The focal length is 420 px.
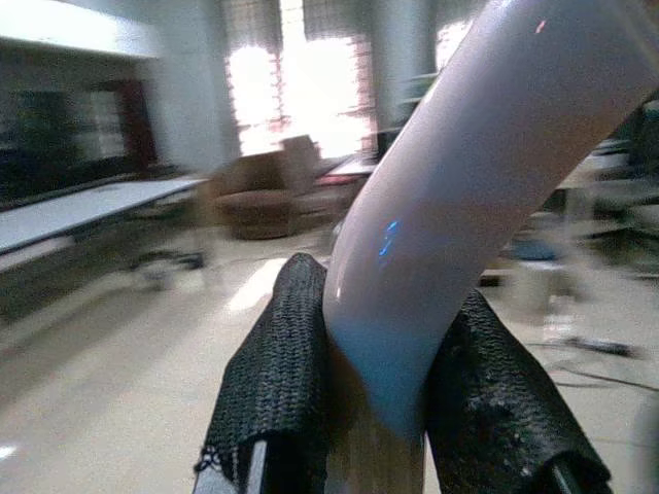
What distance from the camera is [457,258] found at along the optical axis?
0.060m

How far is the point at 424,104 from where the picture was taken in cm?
6.4

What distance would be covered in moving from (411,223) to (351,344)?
2.1 centimetres

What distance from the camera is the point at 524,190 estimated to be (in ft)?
0.198

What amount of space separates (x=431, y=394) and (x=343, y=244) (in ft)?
0.092

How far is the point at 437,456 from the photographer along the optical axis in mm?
67

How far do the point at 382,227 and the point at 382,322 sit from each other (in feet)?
0.046

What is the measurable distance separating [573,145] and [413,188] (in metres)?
0.023

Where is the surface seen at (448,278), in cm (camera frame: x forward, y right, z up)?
(6.1, 1.7, -0.5)

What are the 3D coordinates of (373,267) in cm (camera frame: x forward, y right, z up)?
(6.2, 0.7, -0.3)

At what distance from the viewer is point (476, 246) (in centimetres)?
6.1

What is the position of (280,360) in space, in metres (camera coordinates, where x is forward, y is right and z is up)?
(0.058, -0.007, -0.016)

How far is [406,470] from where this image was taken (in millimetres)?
74

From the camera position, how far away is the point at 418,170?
0.060 metres

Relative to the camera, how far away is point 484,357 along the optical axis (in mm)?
61

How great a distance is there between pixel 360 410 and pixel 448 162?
41mm

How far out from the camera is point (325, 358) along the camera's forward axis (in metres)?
0.063
